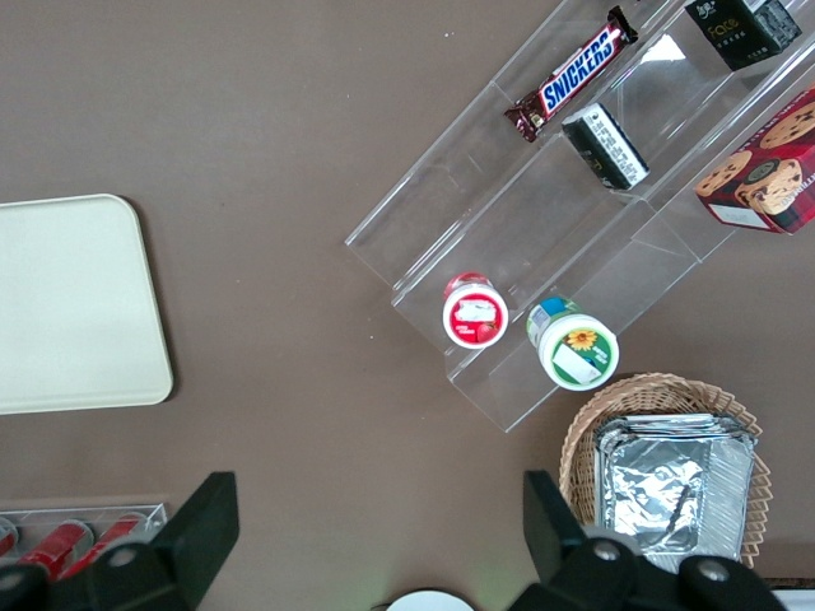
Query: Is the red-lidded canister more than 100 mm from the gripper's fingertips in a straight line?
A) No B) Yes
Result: B
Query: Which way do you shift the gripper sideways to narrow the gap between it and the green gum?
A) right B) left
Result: A
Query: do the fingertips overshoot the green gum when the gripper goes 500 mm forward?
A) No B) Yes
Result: B
